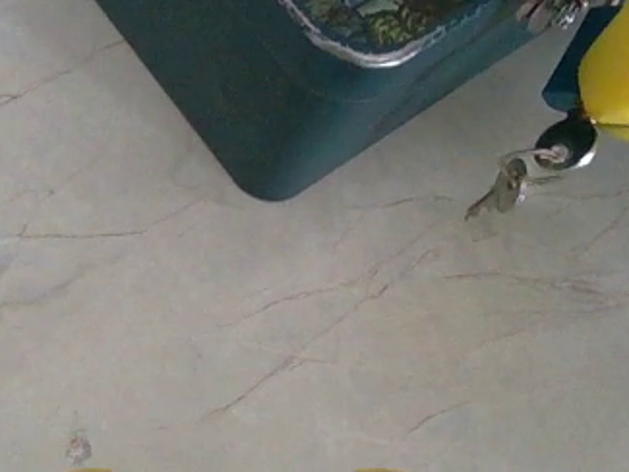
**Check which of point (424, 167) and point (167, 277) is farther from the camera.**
Point (424, 167).

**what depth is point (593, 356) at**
0.220 m.

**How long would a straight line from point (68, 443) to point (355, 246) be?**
0.090 m.

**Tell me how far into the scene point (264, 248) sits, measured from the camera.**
0.202 m.

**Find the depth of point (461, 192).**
0.227 m.

